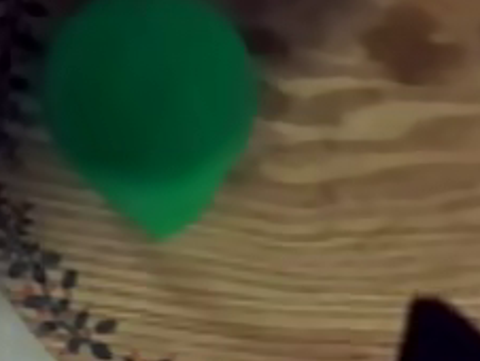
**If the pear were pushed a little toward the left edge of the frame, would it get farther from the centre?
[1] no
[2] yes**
2

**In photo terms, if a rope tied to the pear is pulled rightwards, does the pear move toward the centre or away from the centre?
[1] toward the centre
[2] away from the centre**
1

